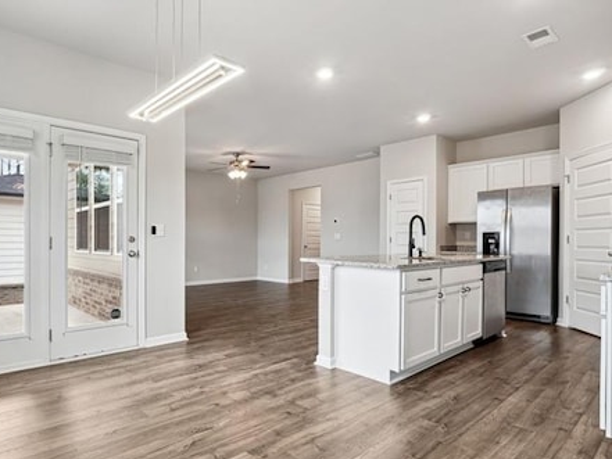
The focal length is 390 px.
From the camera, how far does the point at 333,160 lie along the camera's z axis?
8.40 metres

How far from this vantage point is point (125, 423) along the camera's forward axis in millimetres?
2250

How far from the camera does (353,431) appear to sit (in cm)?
222

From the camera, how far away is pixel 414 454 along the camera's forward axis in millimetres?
2000

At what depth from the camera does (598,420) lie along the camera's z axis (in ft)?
7.92

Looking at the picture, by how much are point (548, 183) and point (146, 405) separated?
555 cm

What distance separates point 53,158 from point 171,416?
8.03 feet

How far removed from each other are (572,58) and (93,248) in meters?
4.81

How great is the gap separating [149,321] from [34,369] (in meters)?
1.03

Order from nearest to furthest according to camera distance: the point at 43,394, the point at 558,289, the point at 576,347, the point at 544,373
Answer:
the point at 43,394 < the point at 544,373 < the point at 576,347 < the point at 558,289

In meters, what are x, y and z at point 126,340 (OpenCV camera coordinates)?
(-1.75, 1.09, 3.73)

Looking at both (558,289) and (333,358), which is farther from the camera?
(558,289)

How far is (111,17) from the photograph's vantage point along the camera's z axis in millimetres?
2981

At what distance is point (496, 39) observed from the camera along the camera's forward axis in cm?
343

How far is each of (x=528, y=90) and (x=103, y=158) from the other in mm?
4602

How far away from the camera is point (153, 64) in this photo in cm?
377

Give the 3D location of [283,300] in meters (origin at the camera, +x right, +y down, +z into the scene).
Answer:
(-0.41, 1.26, 6.94)

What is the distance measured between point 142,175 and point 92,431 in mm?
2444

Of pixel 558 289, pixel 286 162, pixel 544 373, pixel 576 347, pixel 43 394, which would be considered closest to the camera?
pixel 43 394

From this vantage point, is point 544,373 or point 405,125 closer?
point 544,373

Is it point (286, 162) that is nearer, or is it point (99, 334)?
point (99, 334)

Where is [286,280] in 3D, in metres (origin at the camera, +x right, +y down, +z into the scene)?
(-0.49, 1.27, 9.63)

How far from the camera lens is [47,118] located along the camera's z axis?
3311 mm
